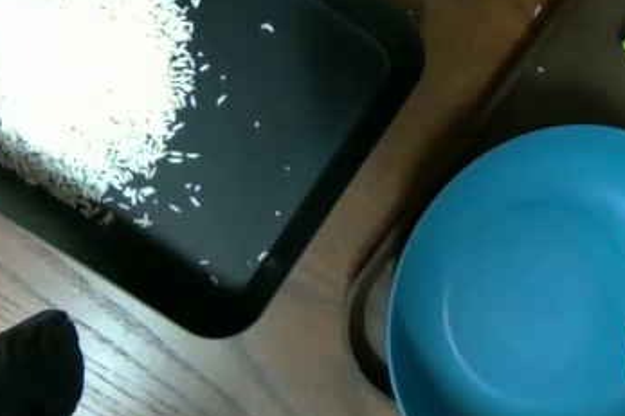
<question>Tapping the dark blue plate at <577, 231> on its left edge sends it which way, away from the centre or toward the centre of the image?</question>
<answer>Away from the centre.</answer>
<question>After turning this image 90 degrees to the right, is the dark blue plate at <577, 231> in the bottom or top half?</question>
<answer>Bottom.</answer>
